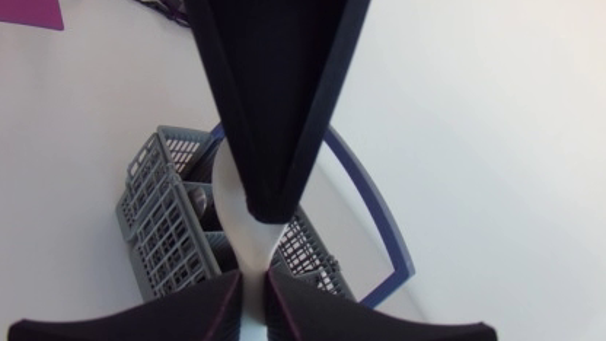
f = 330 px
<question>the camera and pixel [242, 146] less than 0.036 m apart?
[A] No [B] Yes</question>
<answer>[A] No</answer>
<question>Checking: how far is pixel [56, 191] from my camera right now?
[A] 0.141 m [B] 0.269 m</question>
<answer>[B] 0.269 m</answer>
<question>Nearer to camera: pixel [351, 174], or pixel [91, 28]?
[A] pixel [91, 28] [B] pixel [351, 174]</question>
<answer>[B] pixel [351, 174]</answer>
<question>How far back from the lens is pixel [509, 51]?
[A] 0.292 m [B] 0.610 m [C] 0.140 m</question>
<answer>[B] 0.610 m</answer>
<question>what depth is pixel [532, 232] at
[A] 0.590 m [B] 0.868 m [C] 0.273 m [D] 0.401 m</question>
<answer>[A] 0.590 m</answer>
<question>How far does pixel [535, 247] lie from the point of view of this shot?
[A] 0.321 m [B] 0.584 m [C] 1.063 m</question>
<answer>[B] 0.584 m</answer>
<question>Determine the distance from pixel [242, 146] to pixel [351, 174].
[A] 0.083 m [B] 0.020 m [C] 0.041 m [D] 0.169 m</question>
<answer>[D] 0.169 m</answer>
